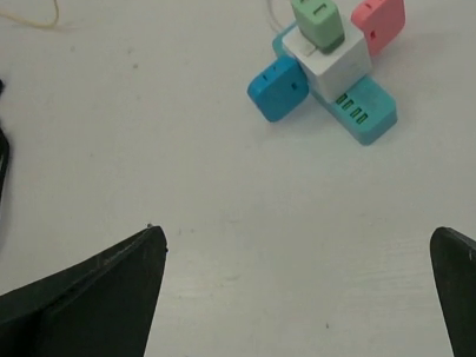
If the robot collected items in top-down order as shown in the photo, which of the white adapter block at 332,72 or the green plug would be collected earlier?
=> the green plug
Would a gripper starting at the left edge of the image have less or more risk of hitting the green plug than one at the right edge?
=> less
With a gradient filter shading the upper part of the frame, which of the green plug or the white adapter block at 332,72 receives heavier shading?
=> the green plug
Say the white adapter block at 332,72 is blown rightward. Does it drift toward the middle or the edge of the image?
=> the edge
